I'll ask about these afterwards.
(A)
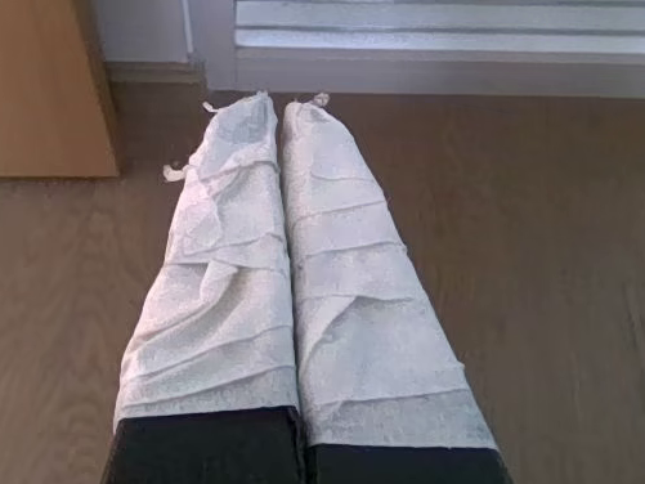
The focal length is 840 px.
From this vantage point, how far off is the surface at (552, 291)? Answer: 848 millimetres
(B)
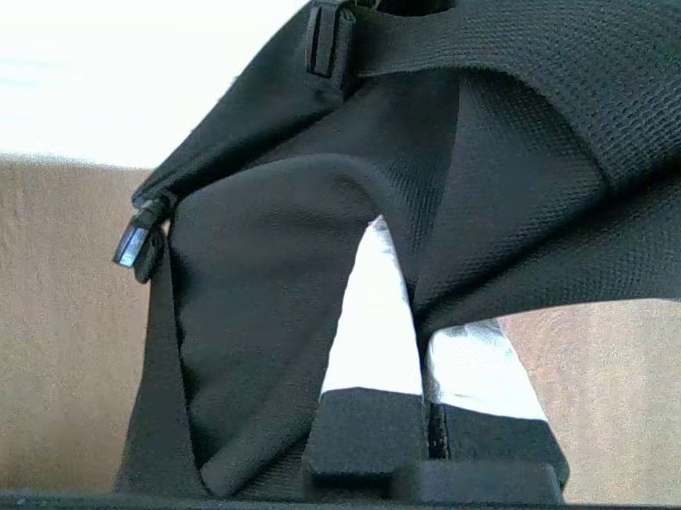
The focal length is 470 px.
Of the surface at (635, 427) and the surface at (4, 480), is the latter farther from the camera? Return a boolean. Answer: false
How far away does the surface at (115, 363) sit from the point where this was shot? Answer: 606 millimetres
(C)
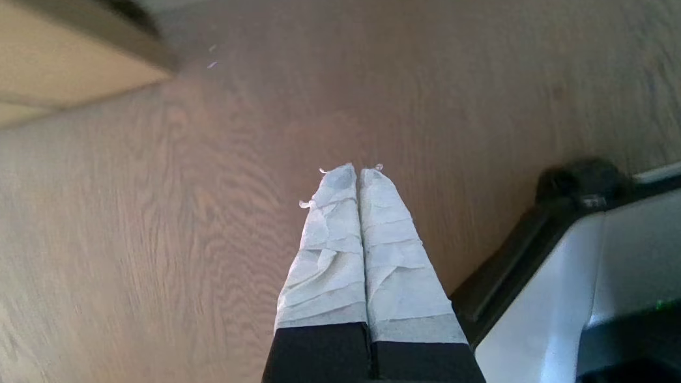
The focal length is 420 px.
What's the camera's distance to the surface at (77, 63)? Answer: 398 millimetres
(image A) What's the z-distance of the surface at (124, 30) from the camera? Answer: 809 millimetres
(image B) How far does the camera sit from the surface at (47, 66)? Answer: 552 millimetres
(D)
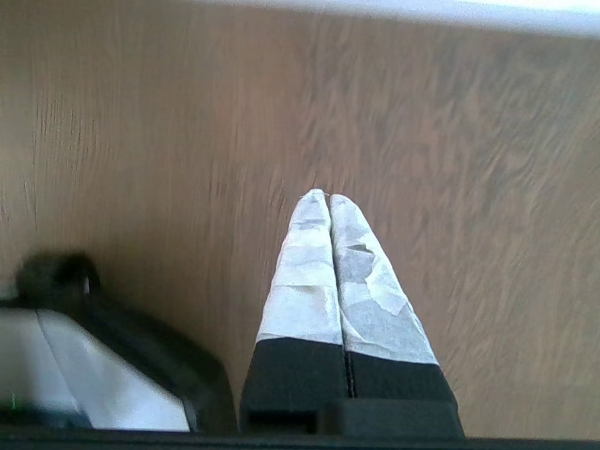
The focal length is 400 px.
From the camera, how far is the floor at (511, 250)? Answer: 623 millimetres
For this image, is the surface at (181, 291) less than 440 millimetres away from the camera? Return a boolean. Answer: false
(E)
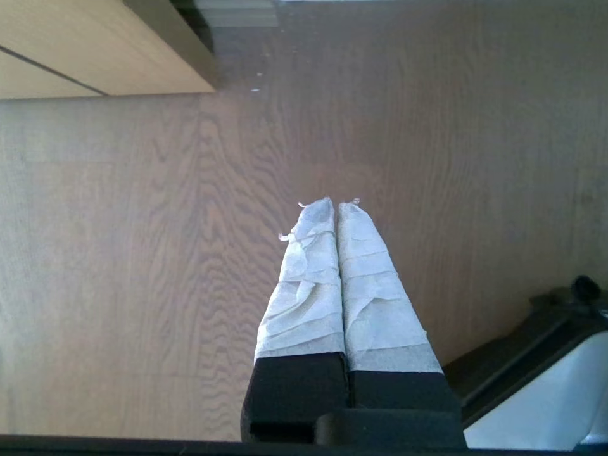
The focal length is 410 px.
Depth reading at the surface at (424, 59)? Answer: 564 millimetres
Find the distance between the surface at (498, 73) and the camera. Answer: 564 millimetres
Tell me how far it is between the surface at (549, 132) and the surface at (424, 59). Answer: 198 millimetres
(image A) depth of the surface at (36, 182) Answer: 854 millimetres
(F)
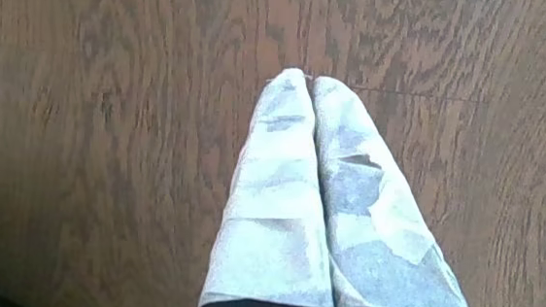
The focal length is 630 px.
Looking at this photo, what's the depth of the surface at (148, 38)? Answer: 568 millimetres
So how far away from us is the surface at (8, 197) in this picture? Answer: 582 millimetres
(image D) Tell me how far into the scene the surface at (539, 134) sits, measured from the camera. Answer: 592 millimetres
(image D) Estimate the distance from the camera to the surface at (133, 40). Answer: 555 millimetres
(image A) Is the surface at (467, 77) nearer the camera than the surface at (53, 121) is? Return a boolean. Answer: false
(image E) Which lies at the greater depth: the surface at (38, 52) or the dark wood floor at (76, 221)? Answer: the dark wood floor at (76, 221)
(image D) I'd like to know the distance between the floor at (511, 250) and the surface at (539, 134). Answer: 175 millimetres
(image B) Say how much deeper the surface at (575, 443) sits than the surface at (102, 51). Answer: 168 millimetres
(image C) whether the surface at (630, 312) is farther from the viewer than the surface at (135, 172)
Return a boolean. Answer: false
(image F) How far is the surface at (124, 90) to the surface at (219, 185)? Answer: 124 millimetres
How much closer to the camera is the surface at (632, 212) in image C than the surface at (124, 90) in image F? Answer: 190 millimetres
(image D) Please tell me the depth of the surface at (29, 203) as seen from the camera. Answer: 590 millimetres
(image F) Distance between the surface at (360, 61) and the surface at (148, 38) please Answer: 196 millimetres
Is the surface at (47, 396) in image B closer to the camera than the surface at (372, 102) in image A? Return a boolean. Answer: true
